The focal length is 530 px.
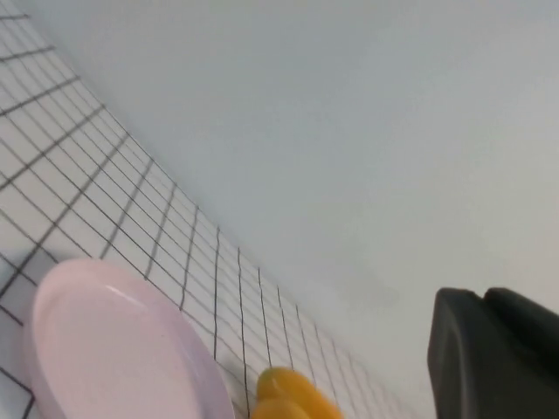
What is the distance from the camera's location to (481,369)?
0.076 meters

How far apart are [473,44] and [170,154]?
0.415 meters

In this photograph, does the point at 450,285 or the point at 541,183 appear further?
the point at 450,285

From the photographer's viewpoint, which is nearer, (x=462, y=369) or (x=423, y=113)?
(x=462, y=369)

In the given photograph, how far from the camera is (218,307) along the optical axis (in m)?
0.597

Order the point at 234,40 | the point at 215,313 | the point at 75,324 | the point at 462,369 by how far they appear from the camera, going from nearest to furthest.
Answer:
the point at 462,369 → the point at 75,324 → the point at 215,313 → the point at 234,40

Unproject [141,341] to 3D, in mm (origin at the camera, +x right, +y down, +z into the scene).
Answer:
(-106, 99, 419)

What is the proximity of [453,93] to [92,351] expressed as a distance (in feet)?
1.761

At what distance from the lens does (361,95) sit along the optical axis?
0.683 meters

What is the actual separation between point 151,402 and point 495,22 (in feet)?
1.889

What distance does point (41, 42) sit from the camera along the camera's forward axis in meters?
0.683

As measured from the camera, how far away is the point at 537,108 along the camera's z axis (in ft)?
2.264

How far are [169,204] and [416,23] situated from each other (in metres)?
0.382

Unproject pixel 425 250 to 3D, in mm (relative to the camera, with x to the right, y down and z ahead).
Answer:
(224, 50, 792)

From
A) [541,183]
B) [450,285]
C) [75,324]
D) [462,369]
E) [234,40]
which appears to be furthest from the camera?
[450,285]

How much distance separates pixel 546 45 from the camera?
2.149 ft

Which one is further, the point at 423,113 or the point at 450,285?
the point at 450,285

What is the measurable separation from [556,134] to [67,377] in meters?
0.661

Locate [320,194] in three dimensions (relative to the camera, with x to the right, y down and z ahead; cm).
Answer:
(6.4, -3.2, 75.2)

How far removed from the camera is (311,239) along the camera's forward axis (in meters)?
0.787

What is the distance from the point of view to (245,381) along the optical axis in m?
0.526

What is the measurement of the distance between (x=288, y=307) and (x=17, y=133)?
47.0cm

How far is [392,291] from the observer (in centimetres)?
83.0
